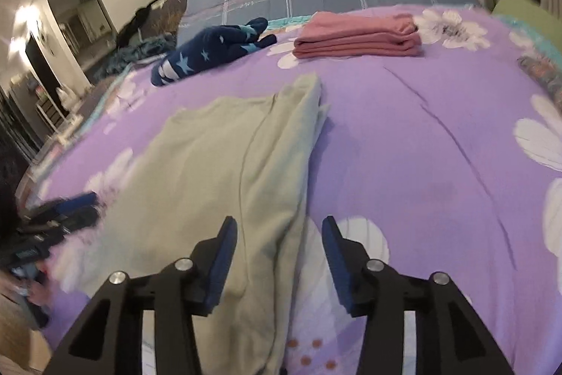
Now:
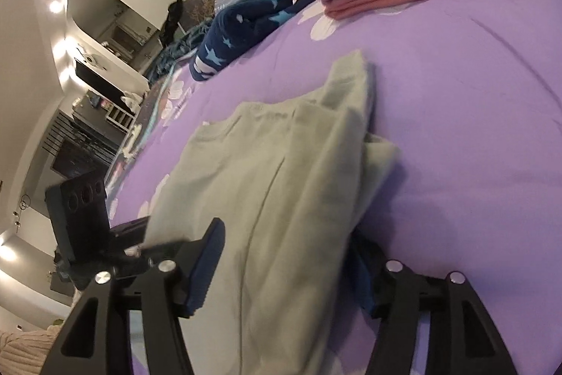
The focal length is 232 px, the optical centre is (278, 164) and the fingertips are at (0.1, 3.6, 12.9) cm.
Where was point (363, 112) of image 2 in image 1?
[316, 107]
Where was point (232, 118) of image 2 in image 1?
[212, 106]
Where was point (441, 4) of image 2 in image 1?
[370, 59]
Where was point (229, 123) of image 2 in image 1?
[209, 108]
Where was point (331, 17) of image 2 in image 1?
[295, 56]
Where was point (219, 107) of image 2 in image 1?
[193, 100]
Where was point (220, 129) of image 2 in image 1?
[200, 112]
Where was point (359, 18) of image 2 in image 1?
[316, 60]
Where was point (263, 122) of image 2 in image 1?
[240, 108]
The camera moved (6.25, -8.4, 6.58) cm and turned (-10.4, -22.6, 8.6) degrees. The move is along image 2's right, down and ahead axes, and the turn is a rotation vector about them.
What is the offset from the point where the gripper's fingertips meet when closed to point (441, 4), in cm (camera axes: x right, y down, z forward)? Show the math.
Match in image 1: (370, 59)
Lens distortion: too large to triangulate
Depth ≈ 11.4 cm
Right of the camera ≈ 12.8 cm
Down from the camera ≈ -12.6 cm
From the fingertips = (right, down, depth) - fingertips = (12.8, -12.6, 11.4) - (0.1, 3.6, 12.9) = (12.7, -16.2, -1.5) cm
Would closing now pinch that exact spot? no
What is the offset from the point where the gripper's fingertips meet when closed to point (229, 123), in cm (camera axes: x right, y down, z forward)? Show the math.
Match in image 1: (209, 108)
Lens distortion: small
With the camera's turn undone = (209, 108) rotated by (10.4, 22.6, -8.6) degrees = (290, 69)
Parallax in x = 290 - 229 = 61 px
Pixels from centre = 290 - 278 = 12 px
Depth = (focal length × move right - pixels from centre × move ahead) / parallax = (232 × 6.25 - 12 × 6.58) / 61 = (1450 - 78.96) / 61 = 1371.04 / 61 = 22.5 cm
Right of the camera ≈ -4.9 cm
Down from the camera ≈ -4.1 cm
From the fingertips = (right, down, depth) - fingertips = (-4.9, -4.1, 22.5) - (0.1, 3.6, 12.9) = (-5.0, -7.7, 9.6) cm
Would closing now pinch that exact spot? no
